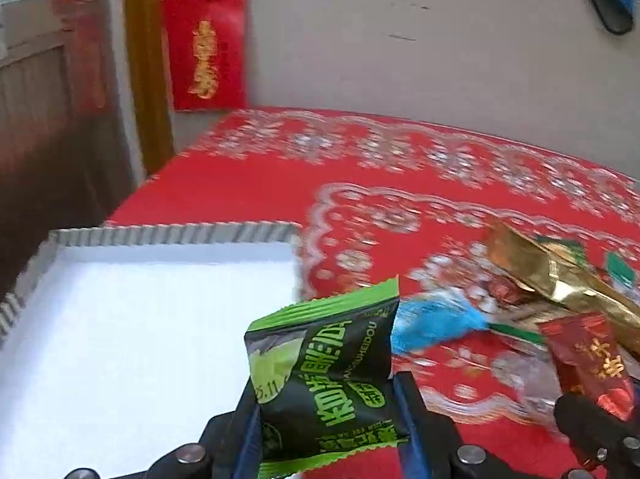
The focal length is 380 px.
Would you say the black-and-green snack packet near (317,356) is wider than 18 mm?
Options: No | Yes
Yes
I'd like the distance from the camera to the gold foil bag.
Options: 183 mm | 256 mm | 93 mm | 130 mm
256 mm
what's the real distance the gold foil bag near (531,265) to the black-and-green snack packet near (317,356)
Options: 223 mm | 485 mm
223 mm
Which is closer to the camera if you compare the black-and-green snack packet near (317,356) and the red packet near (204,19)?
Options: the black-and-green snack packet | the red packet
the black-and-green snack packet
